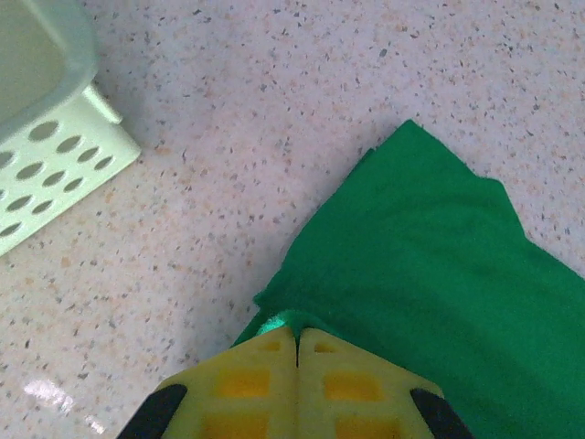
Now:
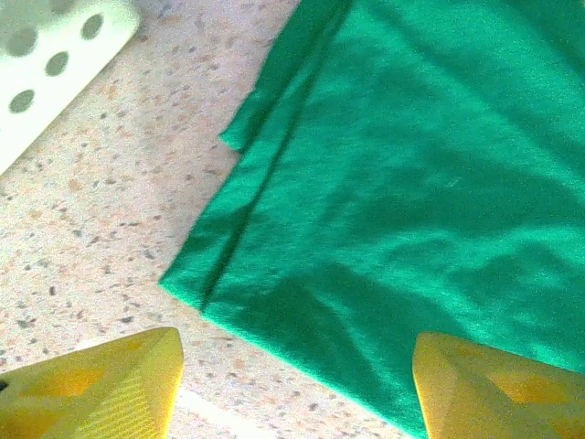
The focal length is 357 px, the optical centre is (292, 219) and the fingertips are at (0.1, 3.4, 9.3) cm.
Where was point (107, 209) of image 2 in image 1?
[87, 284]
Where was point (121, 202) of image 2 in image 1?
[99, 280]
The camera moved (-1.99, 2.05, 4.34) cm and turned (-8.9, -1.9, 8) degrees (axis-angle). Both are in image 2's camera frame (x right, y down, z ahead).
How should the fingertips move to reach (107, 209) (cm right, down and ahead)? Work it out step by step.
In image 1: (87, 284)
Lens distortion: small
Without the rotation = (87, 284) rotated by (8.9, 1.9, -8) degrees = (113, 253)
Parallax in y = 253 - 209 = 44 px
Pixels from centre = 253 - 219 = 34 px
Depth = (focal length * move down - pixels from centre * move ahead) / parallax = (357 * 2.05 - 34 * 4.34) / 44 = (731.85 - 147.56) / 44 = 584.29 / 44 = 13.3 cm
Right of the camera = (x - centre x) * depth / focal length = (107 - 292) * 13.3 / 357 = -6.9 cm
Down from the camera = (y - centre y) * depth / focal length = (209 - 219) * 13.3 / 357 = -0.4 cm
Offset = (right, down, depth) - fingertips = (-6.9, -0.4, 13.3) - (0.1, 3.4, 9.3) = (-7.0, -3.8, 4.0) cm
Is that point where the fingertips would close? no
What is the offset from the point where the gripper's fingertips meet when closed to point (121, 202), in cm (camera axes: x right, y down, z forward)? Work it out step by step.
In image 1: (99, 280)
Lens distortion: small
Without the rotation = (99, 280) rotated by (8.9, 1.9, -8) degrees = (124, 248)
Parallax in y = 248 - 202 = 46 px
Pixels from centre = 248 - 219 = 29 px
Depth = (focal length * move down - pixels from centre * move ahead) / parallax = (357 * 2.05 - 29 * 4.34) / 46 = (731.85 - 125.86) / 46 = 605.99 / 46 = 13.2 cm
Right of the camera = (x - centre x) * depth / focal length = (121 - 292) * 13.2 / 357 = -6.3 cm
Down from the camera = (y - centre y) * depth / focal length = (202 - 219) * 13.2 / 357 = -0.6 cm
Offset = (right, down, depth) - fingertips = (-6.3, -0.6, 13.2) - (0.1, 3.4, 9.3) = (-6.4, -4.0, 3.9) cm
Is that point where the fingertips would close? no
